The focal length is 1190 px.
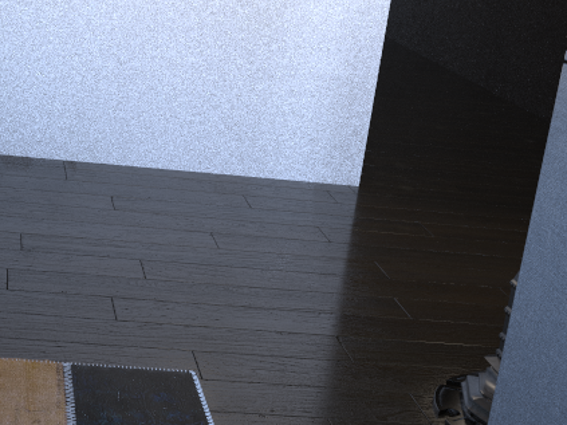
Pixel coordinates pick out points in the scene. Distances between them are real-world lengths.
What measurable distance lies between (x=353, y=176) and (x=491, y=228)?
55cm

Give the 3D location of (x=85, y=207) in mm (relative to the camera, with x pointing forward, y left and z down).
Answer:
(3678, 619, -16)

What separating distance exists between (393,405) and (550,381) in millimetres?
574

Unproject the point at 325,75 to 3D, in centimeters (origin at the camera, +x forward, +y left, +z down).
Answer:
(430, -15, -49)

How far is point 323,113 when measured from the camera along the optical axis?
434 cm

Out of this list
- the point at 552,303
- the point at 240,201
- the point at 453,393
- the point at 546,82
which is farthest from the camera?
the point at 546,82

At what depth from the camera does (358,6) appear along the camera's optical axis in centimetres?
425

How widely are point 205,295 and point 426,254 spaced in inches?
36.5

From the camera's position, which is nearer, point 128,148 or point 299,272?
point 299,272

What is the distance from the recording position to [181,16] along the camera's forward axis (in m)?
4.12

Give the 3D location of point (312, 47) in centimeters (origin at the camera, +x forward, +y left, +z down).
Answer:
(426, -10, -59)

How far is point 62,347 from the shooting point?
8.65 feet

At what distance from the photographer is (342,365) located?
2.81 m

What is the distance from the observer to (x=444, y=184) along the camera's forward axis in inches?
185

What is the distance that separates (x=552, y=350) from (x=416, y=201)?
2253 mm

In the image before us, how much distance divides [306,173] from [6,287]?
66.8 inches

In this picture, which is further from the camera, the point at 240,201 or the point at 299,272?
the point at 240,201

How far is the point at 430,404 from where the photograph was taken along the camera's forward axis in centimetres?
269

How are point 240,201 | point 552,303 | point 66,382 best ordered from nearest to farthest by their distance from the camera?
point 552,303
point 66,382
point 240,201

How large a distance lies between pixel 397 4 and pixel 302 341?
6160 millimetres

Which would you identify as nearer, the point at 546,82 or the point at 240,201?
the point at 240,201

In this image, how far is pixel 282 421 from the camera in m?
2.48

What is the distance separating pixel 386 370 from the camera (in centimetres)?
282
